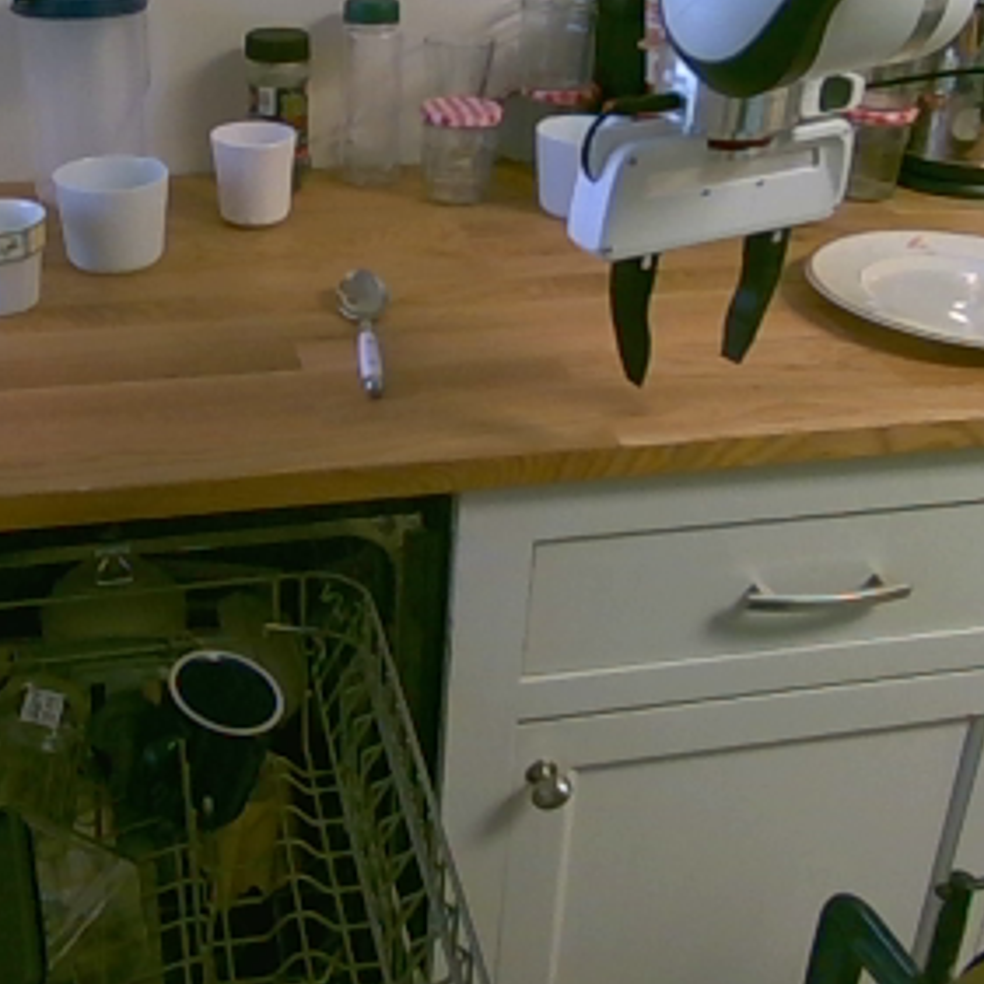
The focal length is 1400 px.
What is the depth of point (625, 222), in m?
0.843
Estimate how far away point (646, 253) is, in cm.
86.2
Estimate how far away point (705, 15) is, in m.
0.693
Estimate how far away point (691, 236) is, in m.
0.870
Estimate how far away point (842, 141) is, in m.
0.887
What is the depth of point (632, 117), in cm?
83.1
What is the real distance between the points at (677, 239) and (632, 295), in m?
0.045
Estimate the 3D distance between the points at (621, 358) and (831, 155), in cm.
18.4
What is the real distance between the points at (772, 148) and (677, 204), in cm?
7.4
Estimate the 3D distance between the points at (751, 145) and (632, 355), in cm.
15.1
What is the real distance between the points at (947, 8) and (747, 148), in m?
0.147
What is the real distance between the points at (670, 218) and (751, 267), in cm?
10.1
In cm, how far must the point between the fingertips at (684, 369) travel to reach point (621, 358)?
5.1
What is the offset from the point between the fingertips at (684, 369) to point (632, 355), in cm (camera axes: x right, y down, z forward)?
-4.3, -1.0, -3.3
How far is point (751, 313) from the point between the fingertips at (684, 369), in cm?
5.7
